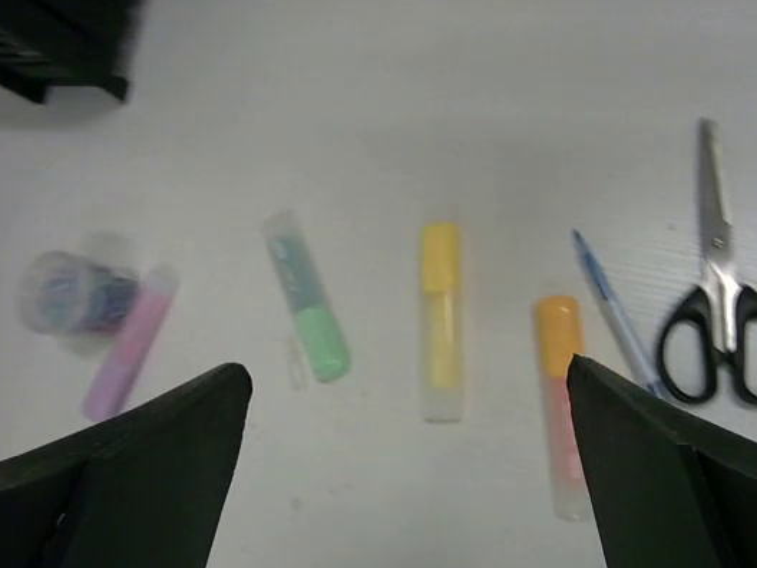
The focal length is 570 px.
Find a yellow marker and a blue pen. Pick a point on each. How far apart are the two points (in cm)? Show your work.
Yellow marker: pixel (442, 366), depth ≈ 32.6 cm
Blue pen: pixel (620, 323), depth ≈ 30.5 cm
Difference in the image plane ≈ 9.9 cm
Depth difference = 32.6 - 30.5 = 2.1 cm
Straight-line distance = √(difference in the image plane² + depth difference²) = √(9.9² + 2.1²) = 10.1 cm
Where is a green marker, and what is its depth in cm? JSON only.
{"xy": [320, 337], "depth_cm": 35.4}
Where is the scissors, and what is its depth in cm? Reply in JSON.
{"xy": [721, 306], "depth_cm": 28.7}
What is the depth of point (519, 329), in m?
0.325
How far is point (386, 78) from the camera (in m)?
0.385
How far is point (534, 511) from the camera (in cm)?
30.6
